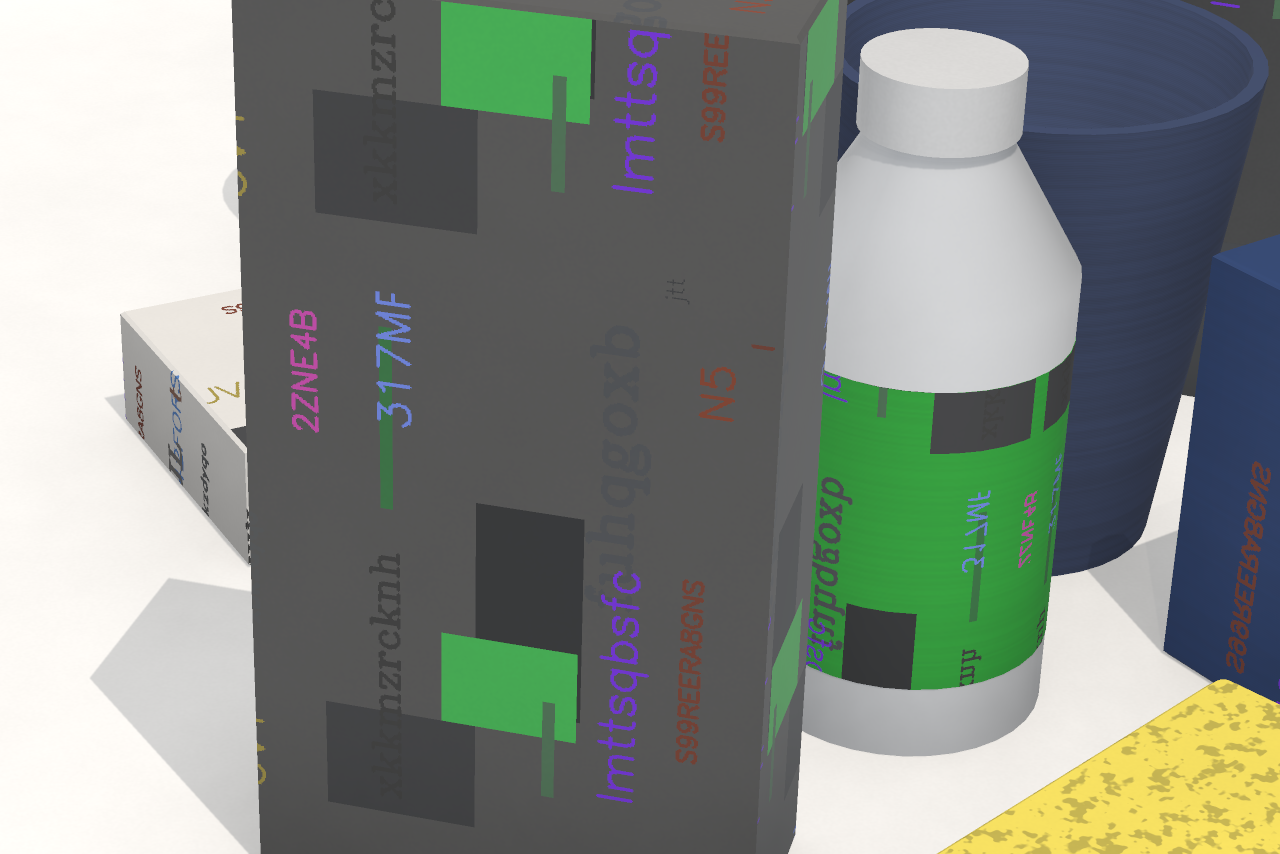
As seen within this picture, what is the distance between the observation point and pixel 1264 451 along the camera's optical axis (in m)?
0.592

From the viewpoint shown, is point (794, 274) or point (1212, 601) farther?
point (1212, 601)

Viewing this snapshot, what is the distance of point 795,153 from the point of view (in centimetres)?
47.1

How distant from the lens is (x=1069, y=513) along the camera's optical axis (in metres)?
0.648

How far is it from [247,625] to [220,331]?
3.26 inches

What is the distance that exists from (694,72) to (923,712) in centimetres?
16.9

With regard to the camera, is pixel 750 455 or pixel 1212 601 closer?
pixel 750 455

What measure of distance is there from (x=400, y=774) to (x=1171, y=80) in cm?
23.8

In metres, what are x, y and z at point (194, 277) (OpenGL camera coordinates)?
(-0.110, 0.037, -0.775)

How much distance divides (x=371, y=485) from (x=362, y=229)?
0.151 feet

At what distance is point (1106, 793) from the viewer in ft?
1.770

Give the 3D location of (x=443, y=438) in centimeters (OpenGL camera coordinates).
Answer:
(-3.2, -0.2, -50.9)

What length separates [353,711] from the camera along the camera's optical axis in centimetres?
53.8

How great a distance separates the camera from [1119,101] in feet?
2.213

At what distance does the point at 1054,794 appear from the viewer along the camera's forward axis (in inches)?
21.21

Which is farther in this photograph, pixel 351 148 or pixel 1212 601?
pixel 1212 601

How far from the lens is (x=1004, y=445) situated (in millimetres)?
569

